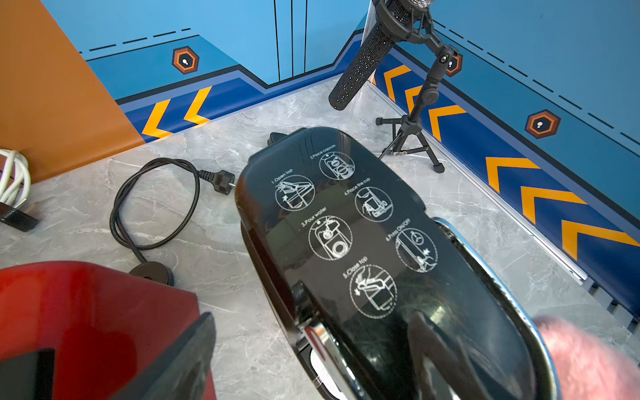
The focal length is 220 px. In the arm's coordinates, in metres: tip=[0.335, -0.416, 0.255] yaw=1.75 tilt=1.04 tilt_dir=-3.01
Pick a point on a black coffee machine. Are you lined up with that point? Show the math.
Black coffee machine: pixel (385, 295)
Where the gripper would land if lowered straight down: (312, 323)
Offset right in the picture ≈ 0.032 m
Offset up in the picture ≈ 0.010 m
Picture right, in the arm's axes = (cos(yaw), sin(yaw)) = (cos(1.75), sin(1.75)) = (-0.178, 0.984)
Picture up, in the arm's axes = (-sin(yaw), cos(yaw)) = (-0.984, -0.178)
Move = offset right × picture right + offset up × picture up = 0.032 × (-0.178, 0.984) + 0.010 × (-0.984, -0.178) = (-0.016, 0.030) m
Target = tip + move = (0.335, -0.416) + (-0.016, 0.030) = (0.319, -0.386) m
Length of the move = √((-0.016)² + 0.030²) = 0.034 m
Lined up (within 0.02 m)? 0.034 ≥ 0.02, so no
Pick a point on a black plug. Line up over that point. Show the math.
Black plug: pixel (221, 178)
Where the gripper would land if lowered straight down: (312, 323)
Offset right in the picture ≈ -0.139 m
Offset up in the picture ≈ 0.221 m
Picture right, in the arm's axes = (cos(yaw), sin(yaw)) = (cos(1.75), sin(1.75)) = (-0.178, 0.984)
Picture up, in the arm's axes = (-sin(yaw), cos(yaw)) = (-0.984, -0.178)
Move = offset right × picture right + offset up × picture up = -0.139 × (-0.178, 0.984) + 0.221 × (-0.984, -0.178) = (-0.193, -0.176) m
Target = tip + move = (0.335, -0.416) + (-0.193, -0.176) = (0.142, -0.592) m
Length of the move = √((-0.193)² + (-0.176)²) = 0.261 m
Already lined up (within 0.02 m)? 0.261 ≥ 0.02, so no
